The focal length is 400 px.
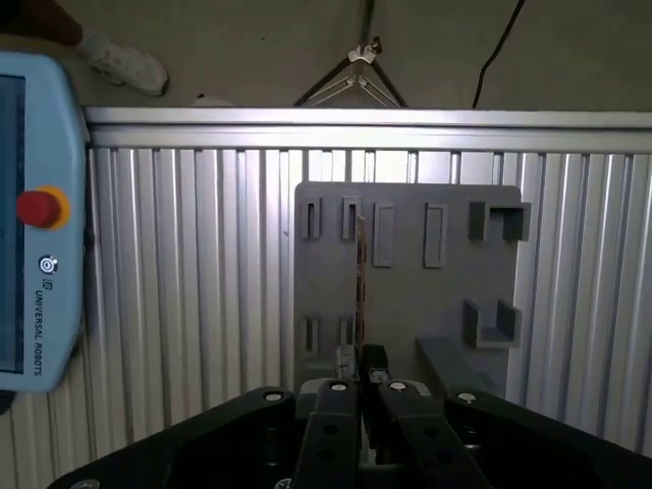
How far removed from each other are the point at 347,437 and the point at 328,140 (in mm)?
311

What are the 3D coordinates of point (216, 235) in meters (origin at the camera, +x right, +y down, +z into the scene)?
(-0.104, -0.012, 0.381)

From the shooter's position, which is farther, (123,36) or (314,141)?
(123,36)

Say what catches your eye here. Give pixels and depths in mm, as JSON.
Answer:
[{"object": "grey fixture tray", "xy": [408, 289], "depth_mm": 376}, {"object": "teach pendant", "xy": [36, 235], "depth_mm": 339}]

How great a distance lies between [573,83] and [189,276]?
3.804ft

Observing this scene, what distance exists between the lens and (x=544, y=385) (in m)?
0.394

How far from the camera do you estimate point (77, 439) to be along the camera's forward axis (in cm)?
40.9

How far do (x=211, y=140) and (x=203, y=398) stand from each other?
25.3 centimetres

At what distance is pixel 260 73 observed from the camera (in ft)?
3.605

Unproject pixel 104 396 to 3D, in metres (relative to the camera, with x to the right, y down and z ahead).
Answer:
(-0.224, 0.149, 0.402)

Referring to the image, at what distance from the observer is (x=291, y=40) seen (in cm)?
108.4

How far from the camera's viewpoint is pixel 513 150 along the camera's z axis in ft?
1.207

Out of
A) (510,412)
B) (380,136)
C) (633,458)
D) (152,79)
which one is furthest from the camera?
(152,79)

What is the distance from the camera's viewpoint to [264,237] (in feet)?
1.250

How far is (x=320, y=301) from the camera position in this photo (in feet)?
1.244

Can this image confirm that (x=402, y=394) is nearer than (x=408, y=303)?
Yes

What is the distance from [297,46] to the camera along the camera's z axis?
1085mm

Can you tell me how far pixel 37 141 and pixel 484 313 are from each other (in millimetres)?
421
